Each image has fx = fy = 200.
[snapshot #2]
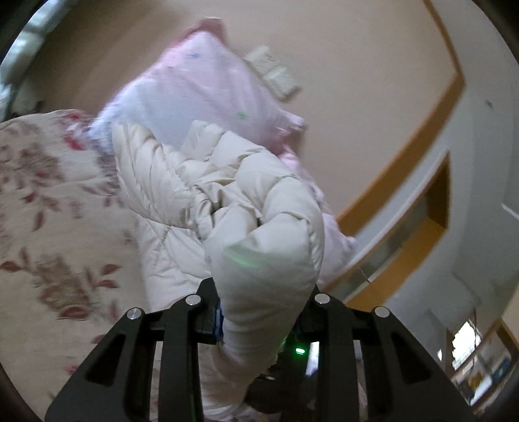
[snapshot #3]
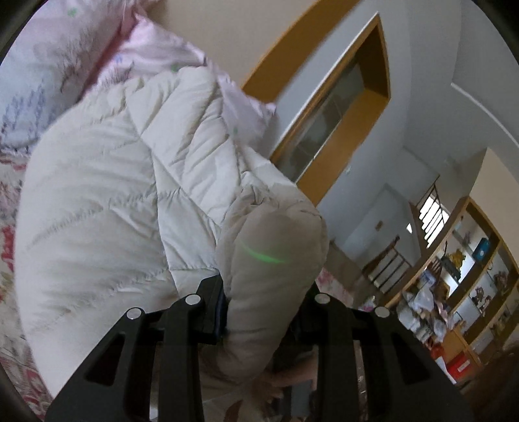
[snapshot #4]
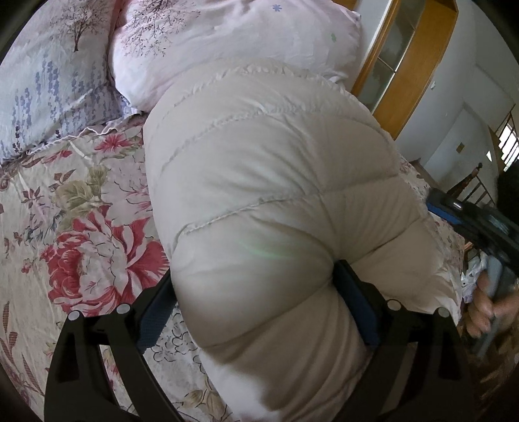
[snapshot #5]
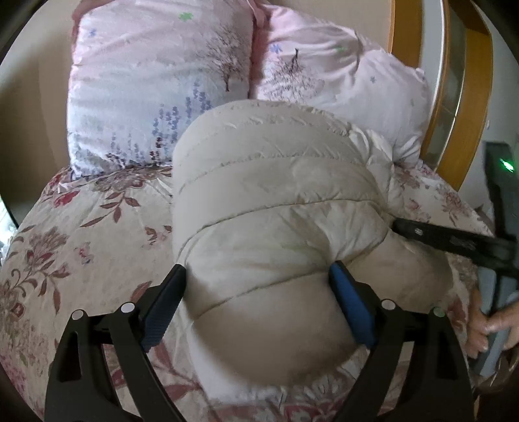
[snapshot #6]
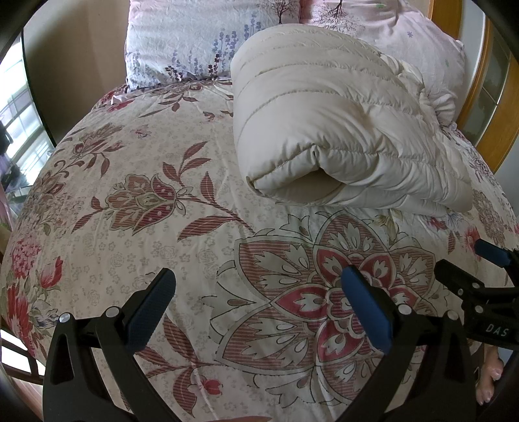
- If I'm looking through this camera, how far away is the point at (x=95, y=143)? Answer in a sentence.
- It's 220 millimetres away.
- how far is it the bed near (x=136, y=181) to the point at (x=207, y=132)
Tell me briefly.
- About 101 millimetres.
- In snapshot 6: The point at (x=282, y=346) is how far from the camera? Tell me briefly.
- Somewhere near 99 millimetres.
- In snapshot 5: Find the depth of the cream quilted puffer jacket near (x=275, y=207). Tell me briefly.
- Close to 113 millimetres.
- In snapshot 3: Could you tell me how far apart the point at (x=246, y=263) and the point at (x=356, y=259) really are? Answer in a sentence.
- I'd say 3775 millimetres.
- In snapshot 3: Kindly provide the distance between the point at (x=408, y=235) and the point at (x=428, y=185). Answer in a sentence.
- They're about 875 millimetres apart.
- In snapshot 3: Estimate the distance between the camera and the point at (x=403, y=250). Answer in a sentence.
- It's roughly 2529 millimetres from the lens.
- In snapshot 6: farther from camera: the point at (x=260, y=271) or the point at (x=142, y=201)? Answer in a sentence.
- The point at (x=142, y=201) is deeper.
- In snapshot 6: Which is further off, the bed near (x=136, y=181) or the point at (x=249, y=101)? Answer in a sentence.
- It's the bed near (x=136, y=181).
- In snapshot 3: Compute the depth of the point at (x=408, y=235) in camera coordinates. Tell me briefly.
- Roughly 2543 millimetres.
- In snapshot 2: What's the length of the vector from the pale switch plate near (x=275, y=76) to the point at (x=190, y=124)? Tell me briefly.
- Estimated: 298 millimetres.
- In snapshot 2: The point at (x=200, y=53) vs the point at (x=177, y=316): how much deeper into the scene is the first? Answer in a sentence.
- It's 275 millimetres farther away.
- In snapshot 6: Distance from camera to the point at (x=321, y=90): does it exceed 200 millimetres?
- no
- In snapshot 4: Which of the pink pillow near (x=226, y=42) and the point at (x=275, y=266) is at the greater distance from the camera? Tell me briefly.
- Looks like the pink pillow near (x=226, y=42).
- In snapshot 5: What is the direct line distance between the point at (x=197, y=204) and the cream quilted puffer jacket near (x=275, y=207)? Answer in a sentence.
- I get 50 millimetres.
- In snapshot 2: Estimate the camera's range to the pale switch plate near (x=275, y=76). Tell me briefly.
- Somewhere near 480 millimetres.
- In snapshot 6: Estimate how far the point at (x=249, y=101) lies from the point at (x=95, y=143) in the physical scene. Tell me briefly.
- About 266 millimetres apart.
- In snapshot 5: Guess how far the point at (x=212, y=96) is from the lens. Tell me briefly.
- Around 282 millimetres.
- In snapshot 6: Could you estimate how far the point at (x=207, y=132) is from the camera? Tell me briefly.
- 221 millimetres, roughly.
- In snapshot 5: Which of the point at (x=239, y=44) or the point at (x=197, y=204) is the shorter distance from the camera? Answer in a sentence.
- The nearer one is the point at (x=197, y=204).
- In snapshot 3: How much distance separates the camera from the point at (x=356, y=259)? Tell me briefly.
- Approximately 3279 millimetres.
